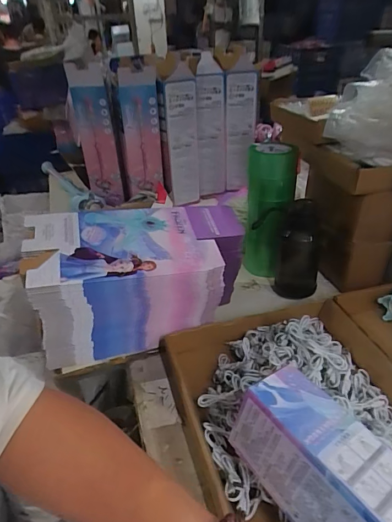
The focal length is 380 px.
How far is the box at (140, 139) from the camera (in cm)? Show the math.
Opposite edges: (129, 67), (138, 193)
True span ≈ 40.3 cm
Apparent span = √((138 - 129)² + (193 - 67)²) = 126 px
Depth = focal length × true span / apparent span = 380 × 40.3 / 126 = 121.5 cm
